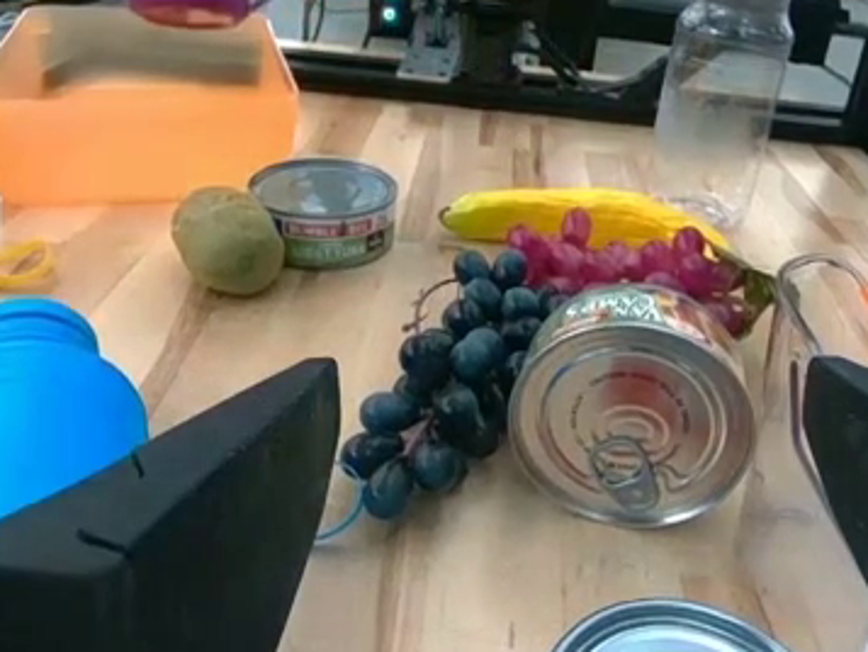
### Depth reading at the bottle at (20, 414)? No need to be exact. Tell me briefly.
It's about 21 cm away.

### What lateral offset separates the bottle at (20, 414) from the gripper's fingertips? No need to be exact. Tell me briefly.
Estimate: 14 cm to the left.

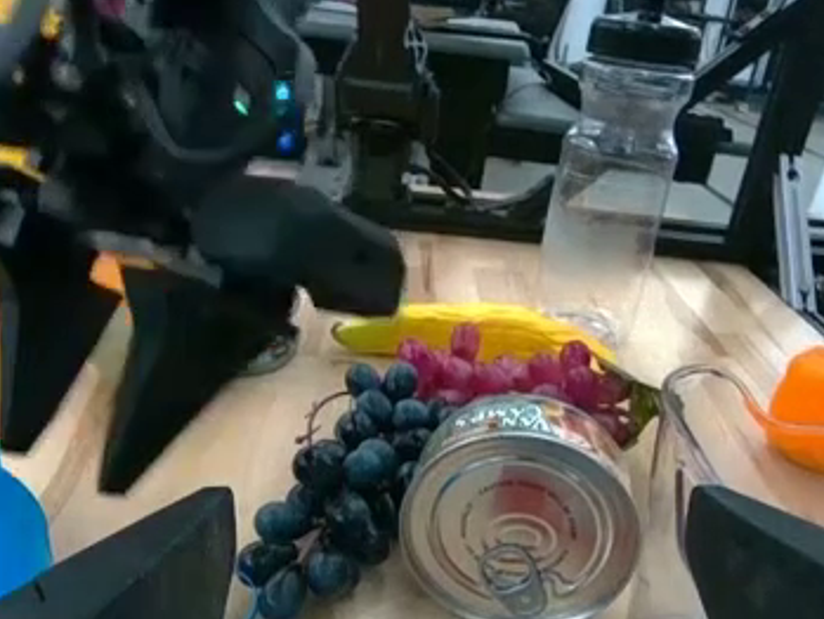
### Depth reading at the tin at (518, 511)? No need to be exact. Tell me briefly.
It's about 27 cm away.

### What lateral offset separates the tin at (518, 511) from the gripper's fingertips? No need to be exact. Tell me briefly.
Estimate: 3 cm to the right.

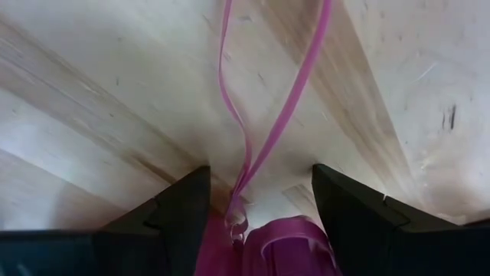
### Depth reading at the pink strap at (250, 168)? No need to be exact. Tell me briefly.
It's about 11 cm away.

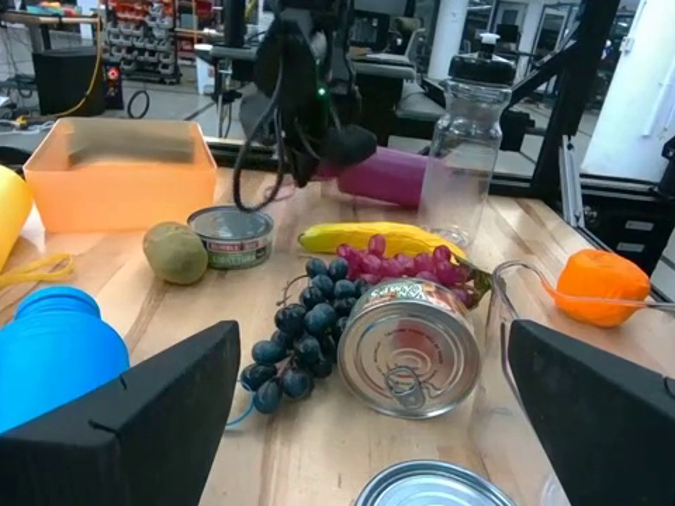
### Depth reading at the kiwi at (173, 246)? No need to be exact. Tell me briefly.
It's about 39 cm away.

